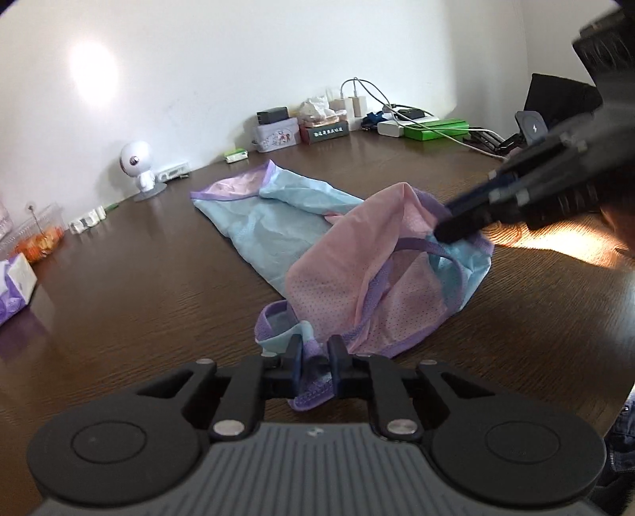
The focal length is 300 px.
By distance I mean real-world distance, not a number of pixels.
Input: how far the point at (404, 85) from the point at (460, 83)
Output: 24.3 cm
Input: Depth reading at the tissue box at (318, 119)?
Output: 62.0 cm
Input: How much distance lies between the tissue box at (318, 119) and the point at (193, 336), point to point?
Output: 57.7 cm
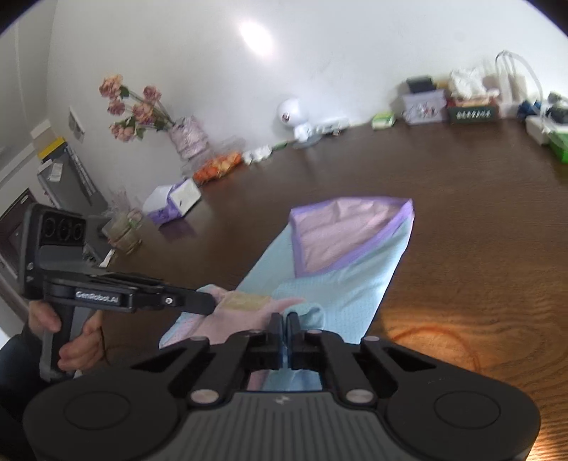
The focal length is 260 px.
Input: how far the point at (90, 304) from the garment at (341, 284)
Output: 19.8 cm
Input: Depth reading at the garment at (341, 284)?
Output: 21.7 cm
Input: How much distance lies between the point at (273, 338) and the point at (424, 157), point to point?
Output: 36.0 cm
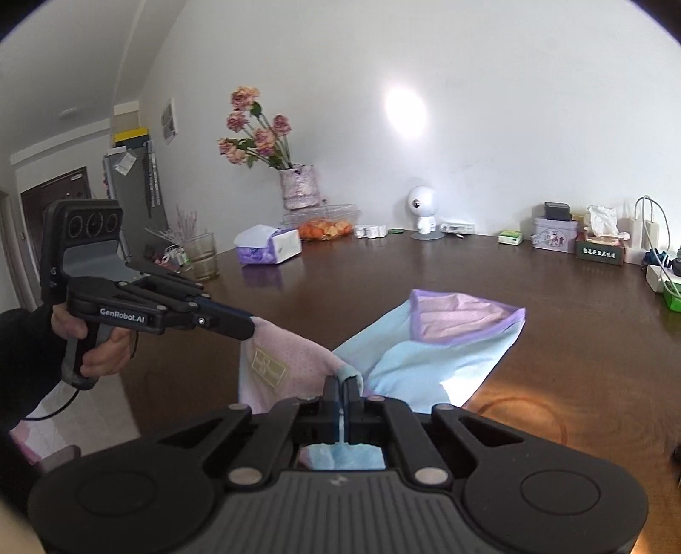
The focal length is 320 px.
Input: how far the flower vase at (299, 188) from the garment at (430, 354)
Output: 89.5 cm
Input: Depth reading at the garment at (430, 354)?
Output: 28.6 cm
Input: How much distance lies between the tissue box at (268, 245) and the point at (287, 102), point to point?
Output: 69.7 cm
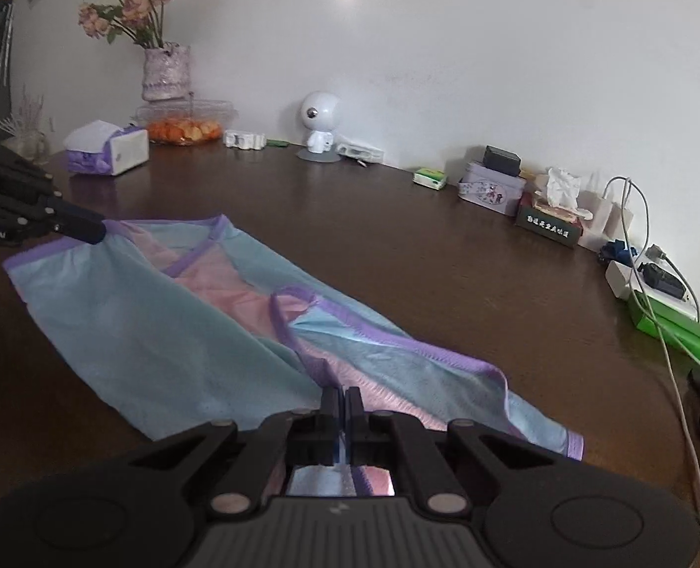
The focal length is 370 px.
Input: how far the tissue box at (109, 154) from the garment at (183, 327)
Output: 45.4 cm
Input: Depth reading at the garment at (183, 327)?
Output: 22.8 cm
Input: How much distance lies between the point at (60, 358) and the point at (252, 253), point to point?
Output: 19.5 cm
